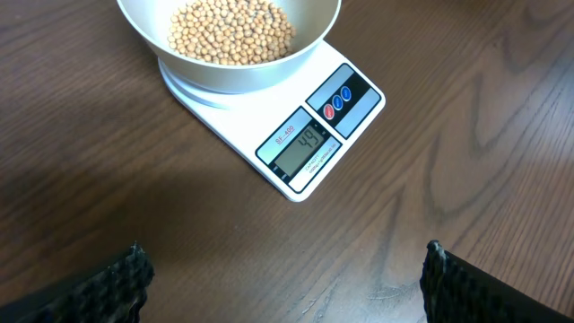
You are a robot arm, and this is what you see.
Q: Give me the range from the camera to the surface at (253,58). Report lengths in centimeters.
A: Somewhere near 26.4 cm.
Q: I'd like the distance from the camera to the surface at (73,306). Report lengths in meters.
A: Maybe 0.065 m.
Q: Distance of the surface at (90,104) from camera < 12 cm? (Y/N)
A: N
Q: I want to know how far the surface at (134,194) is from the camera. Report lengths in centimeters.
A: Looks like 25.3 cm.
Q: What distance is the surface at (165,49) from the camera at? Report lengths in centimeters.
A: Depth: 18.3 cm.
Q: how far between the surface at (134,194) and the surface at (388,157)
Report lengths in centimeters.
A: approx 24.3 cm
